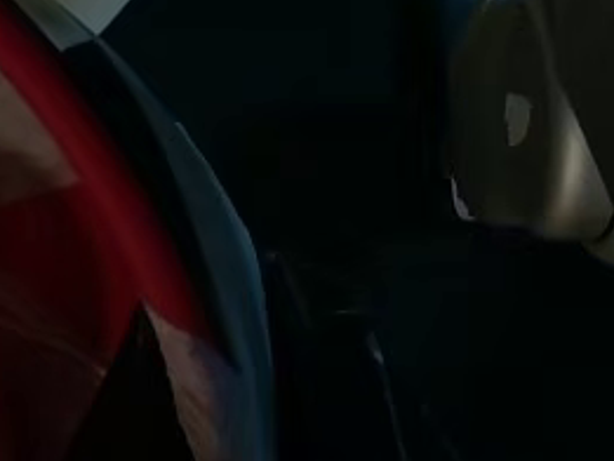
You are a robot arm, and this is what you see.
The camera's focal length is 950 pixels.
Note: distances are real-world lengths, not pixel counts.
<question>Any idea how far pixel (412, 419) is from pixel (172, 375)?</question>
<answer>1.9 cm</answer>
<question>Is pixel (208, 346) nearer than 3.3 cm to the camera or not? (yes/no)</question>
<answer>No</answer>
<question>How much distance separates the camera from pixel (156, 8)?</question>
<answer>54.3 cm</answer>
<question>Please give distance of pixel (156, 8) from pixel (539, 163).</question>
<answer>32.1 cm</answer>
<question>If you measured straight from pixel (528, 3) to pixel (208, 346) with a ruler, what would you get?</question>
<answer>23.1 cm</answer>
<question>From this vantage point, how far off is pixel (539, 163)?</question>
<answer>28.4 cm</answer>
